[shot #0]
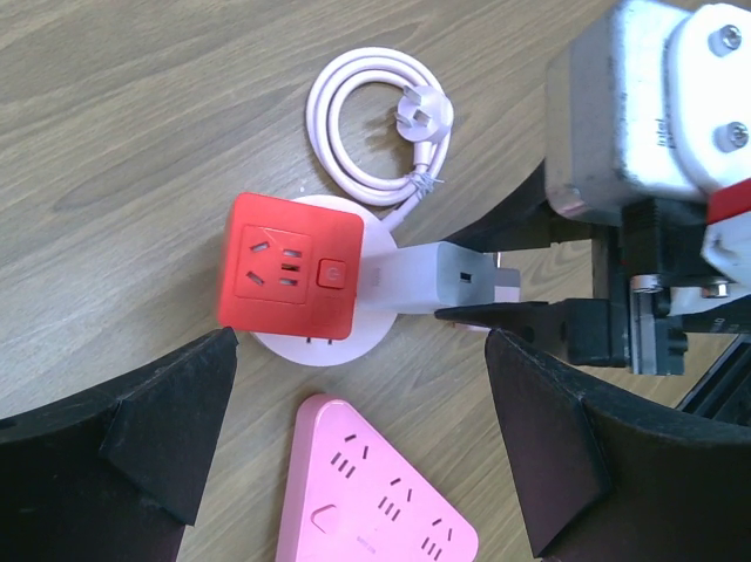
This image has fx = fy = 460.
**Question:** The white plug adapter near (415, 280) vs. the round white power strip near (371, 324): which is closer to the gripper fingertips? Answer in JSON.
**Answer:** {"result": "white plug adapter"}

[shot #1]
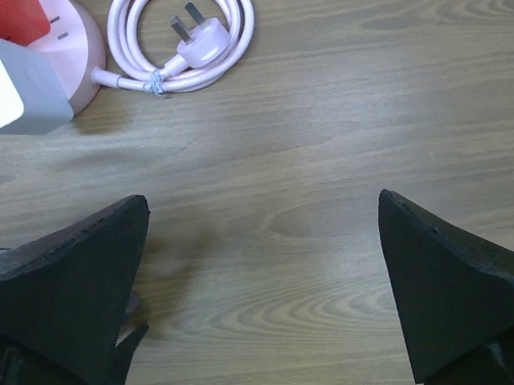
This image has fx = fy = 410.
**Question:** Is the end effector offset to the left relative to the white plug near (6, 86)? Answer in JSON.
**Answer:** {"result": false}

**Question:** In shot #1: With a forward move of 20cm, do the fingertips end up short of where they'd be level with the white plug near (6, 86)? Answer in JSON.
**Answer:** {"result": false}

